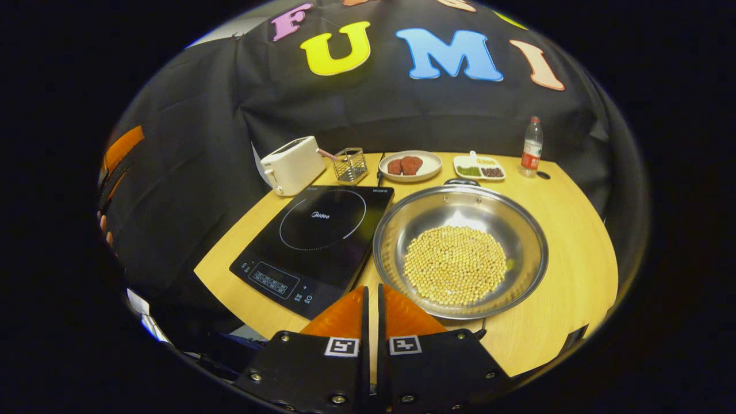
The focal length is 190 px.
Q1. Where in the image do you see the black induction cooktop, and how far from the camera (in mm)?
A1. [322, 241], 314 mm

Q2. i need the depth for pixel [412, 340]
Answer in mm. A rough figure will do.
A2. 65 mm

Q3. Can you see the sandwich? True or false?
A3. False

Q4. Depth to the steel pot, please. Answer in mm. A rough figure will do.
A4. 268 mm

